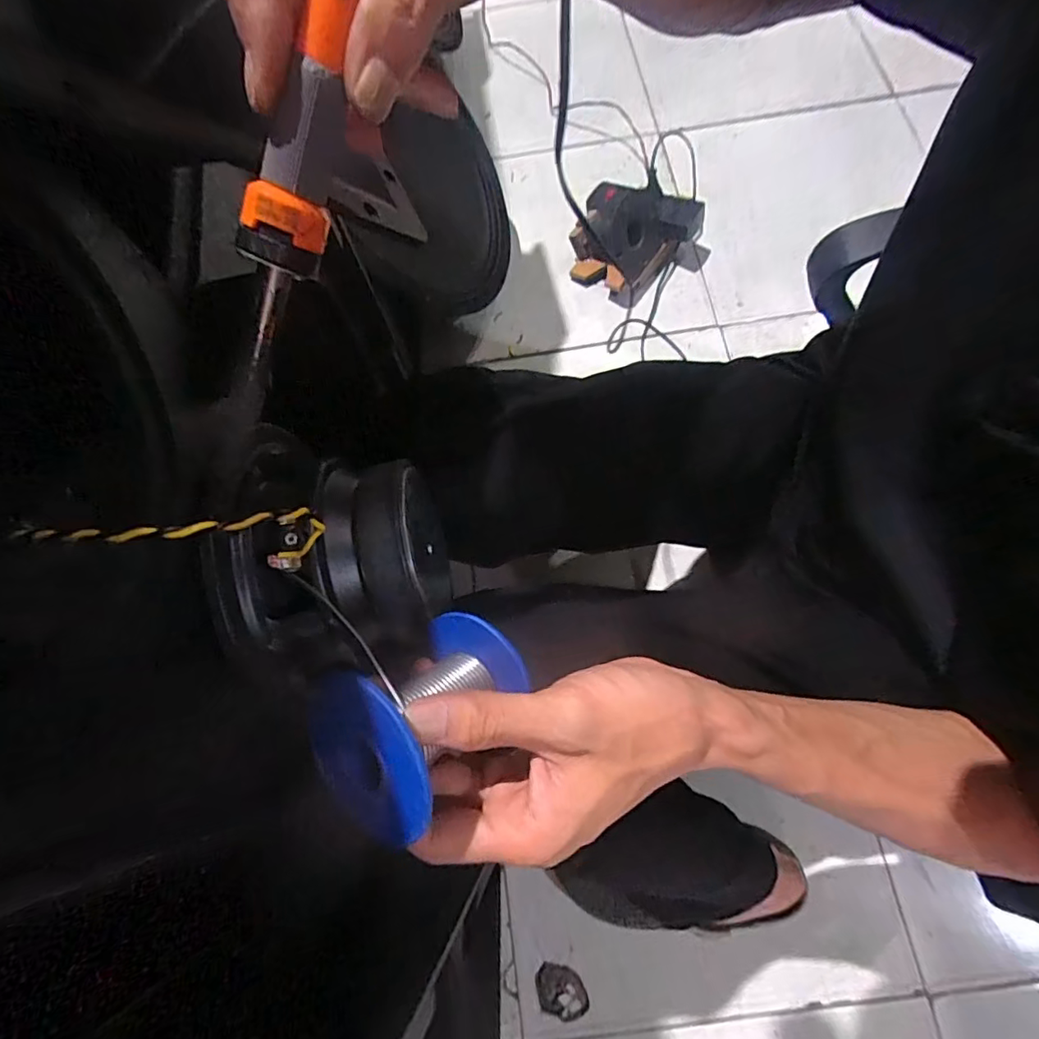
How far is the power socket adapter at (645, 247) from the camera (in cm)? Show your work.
Edge pixels: (672, 194), (618, 303)
Actual size ~ 18.4 cm
Size in pixels = sqrt((672 - 618)**2 + (303 - 194)**2) = 122 px
Focal length ~ 550 px
Depth = focal length * actual size / size in pixels = 550 * 18.4 / 122 = 83.0 cm
